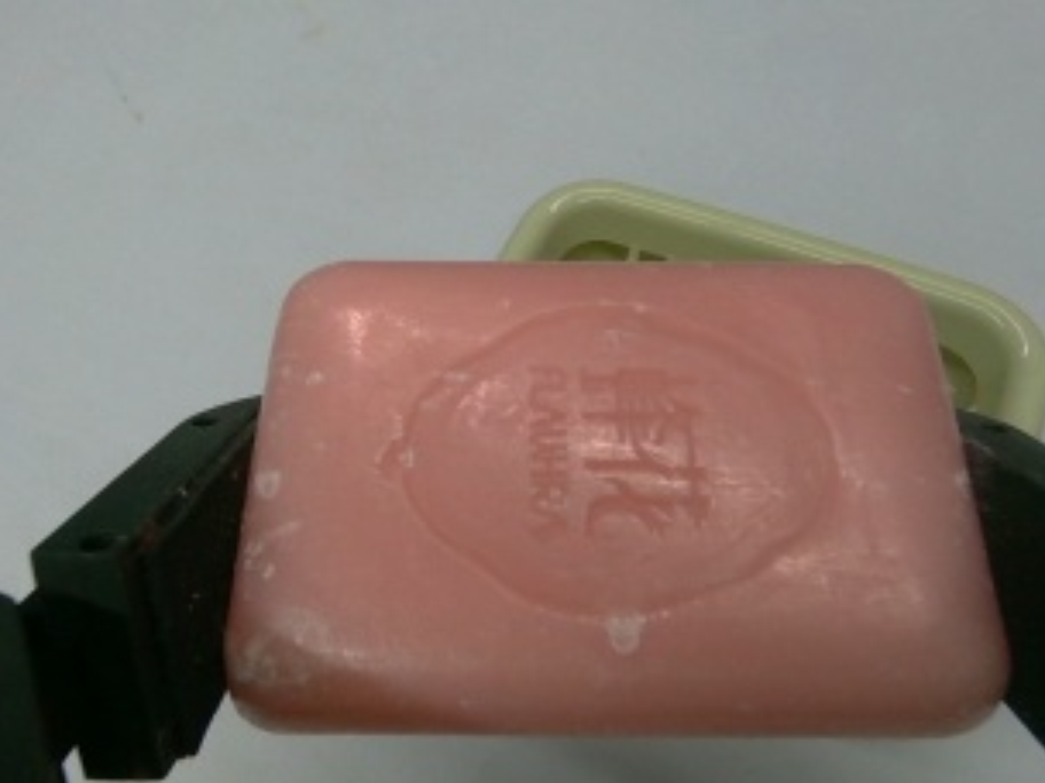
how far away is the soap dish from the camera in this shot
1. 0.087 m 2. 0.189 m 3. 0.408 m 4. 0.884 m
2. 0.189 m

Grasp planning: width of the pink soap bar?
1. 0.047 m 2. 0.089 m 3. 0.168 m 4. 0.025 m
1. 0.047 m

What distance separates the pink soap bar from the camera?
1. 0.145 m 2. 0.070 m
2. 0.070 m

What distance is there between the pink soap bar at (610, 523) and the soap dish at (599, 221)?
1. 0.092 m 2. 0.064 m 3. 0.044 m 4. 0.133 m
4. 0.133 m

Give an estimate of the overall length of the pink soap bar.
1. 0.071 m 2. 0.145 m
1. 0.071 m

